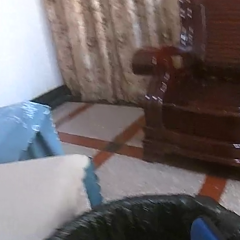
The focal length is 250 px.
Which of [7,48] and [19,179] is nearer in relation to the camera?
[19,179]

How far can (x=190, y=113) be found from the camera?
1.160 metres

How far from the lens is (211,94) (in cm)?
128.8

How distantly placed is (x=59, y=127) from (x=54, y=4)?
131.5 centimetres

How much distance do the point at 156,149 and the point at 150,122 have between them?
0.152 m

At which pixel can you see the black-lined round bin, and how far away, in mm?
[129,217], 390 mm

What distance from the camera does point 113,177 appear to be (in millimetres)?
1334

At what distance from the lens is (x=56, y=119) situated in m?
2.276

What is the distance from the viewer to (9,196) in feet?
1.646

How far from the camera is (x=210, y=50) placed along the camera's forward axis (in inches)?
61.05

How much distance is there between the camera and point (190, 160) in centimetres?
136.6

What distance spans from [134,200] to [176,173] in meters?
0.930

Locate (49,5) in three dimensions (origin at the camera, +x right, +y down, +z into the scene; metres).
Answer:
(-0.699, -1.236, 2.390)

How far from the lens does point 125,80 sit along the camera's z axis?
2.261 m

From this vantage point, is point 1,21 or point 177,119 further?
point 1,21

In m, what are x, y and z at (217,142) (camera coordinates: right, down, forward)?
(0.457, 0.094, 1.113)

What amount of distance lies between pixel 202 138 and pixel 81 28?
1620 mm

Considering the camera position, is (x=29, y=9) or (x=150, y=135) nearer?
(x=150, y=135)
